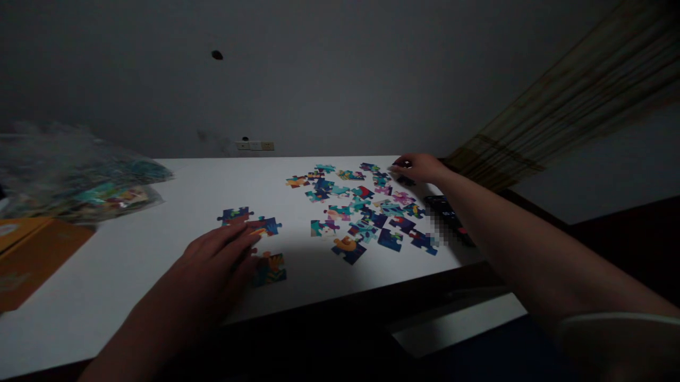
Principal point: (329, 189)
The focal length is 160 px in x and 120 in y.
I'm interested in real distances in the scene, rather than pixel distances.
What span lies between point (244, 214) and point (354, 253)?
0.23 metres

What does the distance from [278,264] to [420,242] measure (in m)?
0.26

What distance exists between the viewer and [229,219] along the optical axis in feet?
0.99

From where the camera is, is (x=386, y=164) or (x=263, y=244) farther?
(x=386, y=164)

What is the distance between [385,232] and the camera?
12.60 inches

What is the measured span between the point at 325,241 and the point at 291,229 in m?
0.07

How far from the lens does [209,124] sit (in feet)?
3.38

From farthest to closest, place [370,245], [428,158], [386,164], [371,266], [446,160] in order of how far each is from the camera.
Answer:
[446,160], [386,164], [428,158], [370,245], [371,266]

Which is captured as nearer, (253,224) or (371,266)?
(371,266)

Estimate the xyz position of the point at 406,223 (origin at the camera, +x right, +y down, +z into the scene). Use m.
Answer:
(0.163, 0.096, 0.346)

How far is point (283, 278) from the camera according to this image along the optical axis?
23.8 cm

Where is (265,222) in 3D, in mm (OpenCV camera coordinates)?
(-120, 83, 307)

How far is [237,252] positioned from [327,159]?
1.310 feet

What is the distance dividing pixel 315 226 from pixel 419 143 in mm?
1966

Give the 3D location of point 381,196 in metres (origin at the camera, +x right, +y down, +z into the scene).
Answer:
(0.127, 0.026, 0.403)

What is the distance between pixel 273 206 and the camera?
0.34m

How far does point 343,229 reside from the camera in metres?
0.31

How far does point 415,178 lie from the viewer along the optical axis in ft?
1.26

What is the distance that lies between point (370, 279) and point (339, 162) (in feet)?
1.27

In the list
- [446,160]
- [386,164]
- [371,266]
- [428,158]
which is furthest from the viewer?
[446,160]

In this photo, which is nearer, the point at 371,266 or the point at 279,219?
the point at 371,266

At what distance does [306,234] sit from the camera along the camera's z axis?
0.979 ft

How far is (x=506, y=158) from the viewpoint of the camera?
1434 mm
